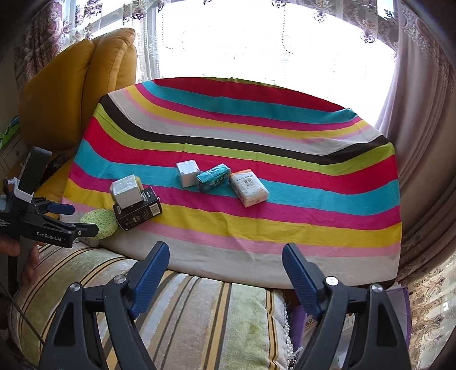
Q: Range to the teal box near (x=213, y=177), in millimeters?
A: 341mm
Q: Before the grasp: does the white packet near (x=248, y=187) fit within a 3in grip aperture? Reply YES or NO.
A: YES
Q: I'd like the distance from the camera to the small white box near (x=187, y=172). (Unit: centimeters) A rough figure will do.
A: 34cm
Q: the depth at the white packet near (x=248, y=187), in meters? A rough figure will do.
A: 0.33m
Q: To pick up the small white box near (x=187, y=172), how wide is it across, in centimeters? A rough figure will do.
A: 4cm
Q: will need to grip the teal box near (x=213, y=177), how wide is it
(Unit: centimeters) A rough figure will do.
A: 4cm
